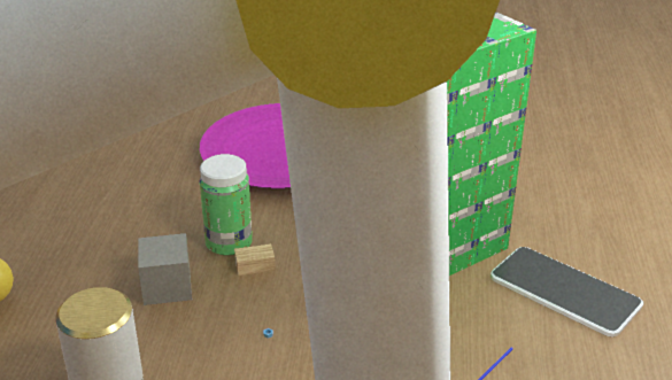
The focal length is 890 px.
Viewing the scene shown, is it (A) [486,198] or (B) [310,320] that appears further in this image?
(A) [486,198]

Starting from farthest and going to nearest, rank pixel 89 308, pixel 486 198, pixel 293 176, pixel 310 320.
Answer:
pixel 486 198 → pixel 89 308 → pixel 310 320 → pixel 293 176

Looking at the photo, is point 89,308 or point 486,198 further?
point 486,198

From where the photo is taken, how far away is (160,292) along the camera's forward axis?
40.49 inches

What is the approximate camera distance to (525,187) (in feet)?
4.083

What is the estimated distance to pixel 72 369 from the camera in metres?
0.867

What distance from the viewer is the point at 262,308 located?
3.389ft

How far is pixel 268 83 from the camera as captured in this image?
151.1 centimetres

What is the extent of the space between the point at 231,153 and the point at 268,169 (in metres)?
0.070

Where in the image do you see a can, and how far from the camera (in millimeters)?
(100, 349), 846 millimeters

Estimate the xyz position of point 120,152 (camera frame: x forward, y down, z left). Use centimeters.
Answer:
(132.2, -5.7, 32.3)

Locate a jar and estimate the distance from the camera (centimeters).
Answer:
[225, 203], 106.4 centimeters

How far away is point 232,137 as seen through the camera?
1341mm

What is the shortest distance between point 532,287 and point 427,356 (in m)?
0.635

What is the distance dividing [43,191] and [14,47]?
3.113 ft

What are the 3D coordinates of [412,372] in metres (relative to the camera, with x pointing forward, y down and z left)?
(0.446, 0.090, -0.038)

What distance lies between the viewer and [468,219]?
1053 millimetres

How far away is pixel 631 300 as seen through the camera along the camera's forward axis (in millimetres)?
1038

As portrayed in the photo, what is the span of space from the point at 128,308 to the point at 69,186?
17.02 inches

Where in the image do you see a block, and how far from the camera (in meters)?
[164, 269], 1.012 meters
